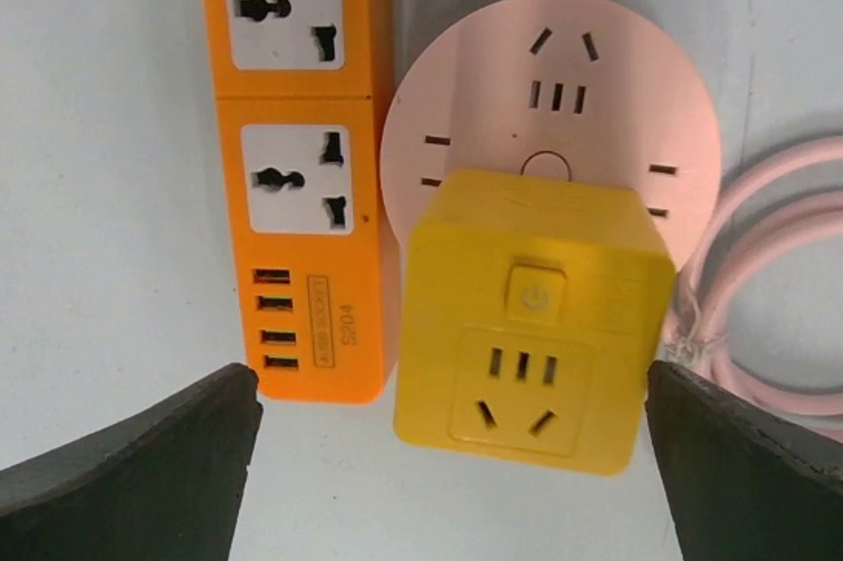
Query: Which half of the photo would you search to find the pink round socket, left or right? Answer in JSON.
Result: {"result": "right"}
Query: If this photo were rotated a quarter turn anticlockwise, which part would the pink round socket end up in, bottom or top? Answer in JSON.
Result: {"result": "top"}
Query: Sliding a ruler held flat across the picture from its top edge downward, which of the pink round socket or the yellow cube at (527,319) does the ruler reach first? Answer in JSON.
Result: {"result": "the pink round socket"}
